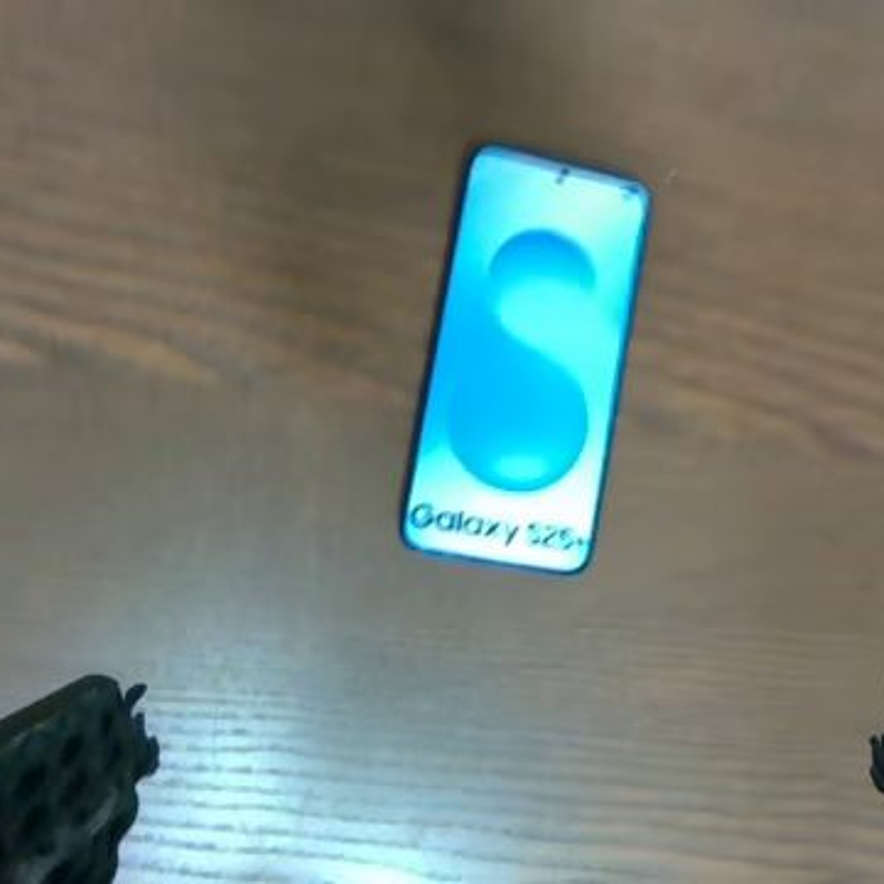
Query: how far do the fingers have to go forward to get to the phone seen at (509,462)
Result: about 19.8 cm
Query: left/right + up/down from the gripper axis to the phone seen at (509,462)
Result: right: 0.1 cm, down: 6.8 cm
